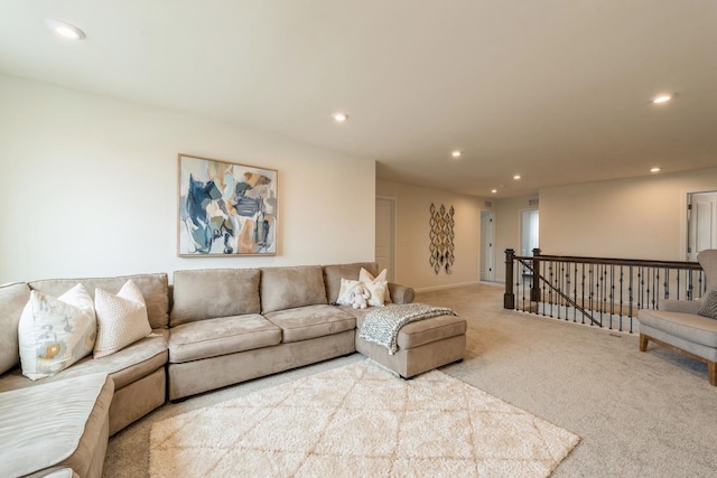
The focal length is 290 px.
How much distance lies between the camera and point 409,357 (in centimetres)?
238

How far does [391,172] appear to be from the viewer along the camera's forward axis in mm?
5250

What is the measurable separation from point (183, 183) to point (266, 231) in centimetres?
93

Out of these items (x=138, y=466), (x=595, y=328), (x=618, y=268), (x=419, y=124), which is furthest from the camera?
(x=618, y=268)

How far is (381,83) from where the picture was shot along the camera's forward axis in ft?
7.54

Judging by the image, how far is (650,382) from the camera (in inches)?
93.3

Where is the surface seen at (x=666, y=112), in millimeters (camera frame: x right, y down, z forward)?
(2842, -1170, 2713)

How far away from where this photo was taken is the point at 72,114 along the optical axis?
244 centimetres

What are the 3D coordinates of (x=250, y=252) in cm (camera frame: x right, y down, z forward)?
(-119, 15, 324)

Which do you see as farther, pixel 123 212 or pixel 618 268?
pixel 618 268

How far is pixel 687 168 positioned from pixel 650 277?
6.08 feet

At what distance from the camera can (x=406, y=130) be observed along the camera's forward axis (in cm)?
326

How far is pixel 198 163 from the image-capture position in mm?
2943

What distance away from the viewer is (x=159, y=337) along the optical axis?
7.14 feet

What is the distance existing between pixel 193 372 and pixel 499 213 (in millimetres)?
8106

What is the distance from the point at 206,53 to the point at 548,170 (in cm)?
516

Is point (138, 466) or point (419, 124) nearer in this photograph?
point (138, 466)

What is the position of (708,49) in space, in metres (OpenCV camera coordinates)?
(2.18, -1.18, 1.83)

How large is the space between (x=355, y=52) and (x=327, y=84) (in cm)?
46

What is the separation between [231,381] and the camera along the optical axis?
2.27 metres

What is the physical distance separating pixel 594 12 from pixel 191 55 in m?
2.41

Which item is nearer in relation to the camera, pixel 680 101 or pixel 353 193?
pixel 680 101

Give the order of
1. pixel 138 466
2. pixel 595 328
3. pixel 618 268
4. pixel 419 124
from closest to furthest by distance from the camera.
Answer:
pixel 138 466 → pixel 419 124 → pixel 595 328 → pixel 618 268
